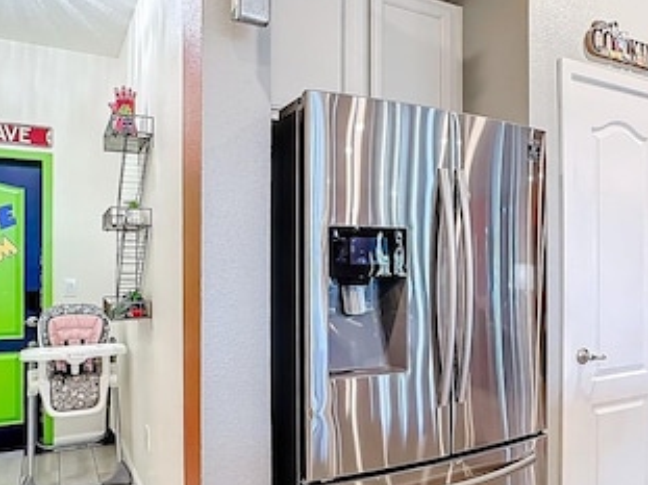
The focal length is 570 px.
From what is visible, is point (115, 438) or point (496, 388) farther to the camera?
point (115, 438)

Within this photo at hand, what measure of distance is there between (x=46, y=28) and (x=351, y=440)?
141 inches

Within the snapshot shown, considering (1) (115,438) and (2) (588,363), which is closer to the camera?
(2) (588,363)

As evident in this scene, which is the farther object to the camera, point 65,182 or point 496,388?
point 65,182

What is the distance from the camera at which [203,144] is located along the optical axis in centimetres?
166

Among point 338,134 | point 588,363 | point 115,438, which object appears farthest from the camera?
point 115,438

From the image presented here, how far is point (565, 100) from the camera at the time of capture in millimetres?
2259

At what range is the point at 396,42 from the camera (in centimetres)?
237

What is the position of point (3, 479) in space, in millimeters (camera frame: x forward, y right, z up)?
(3758, -1967, -1491)

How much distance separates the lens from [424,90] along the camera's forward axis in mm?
2428

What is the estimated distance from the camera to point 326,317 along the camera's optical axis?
164 cm

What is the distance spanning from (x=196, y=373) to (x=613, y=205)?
6.20ft

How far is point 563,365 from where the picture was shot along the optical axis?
2221mm

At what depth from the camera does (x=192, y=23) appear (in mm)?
1781

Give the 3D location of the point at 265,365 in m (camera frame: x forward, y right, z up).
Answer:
(1.70, -0.16, -0.37)

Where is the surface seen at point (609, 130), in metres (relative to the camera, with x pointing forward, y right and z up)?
(2.39, 1.27, 0.49)

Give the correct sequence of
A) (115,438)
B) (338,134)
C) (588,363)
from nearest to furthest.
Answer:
(338,134)
(588,363)
(115,438)

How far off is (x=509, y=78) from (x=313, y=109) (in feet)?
3.50

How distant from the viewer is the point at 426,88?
2.43 meters

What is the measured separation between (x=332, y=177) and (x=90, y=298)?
3331 millimetres

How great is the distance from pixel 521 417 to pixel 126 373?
9.33 feet

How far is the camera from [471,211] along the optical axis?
1.84m

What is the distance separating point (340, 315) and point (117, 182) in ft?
10.4
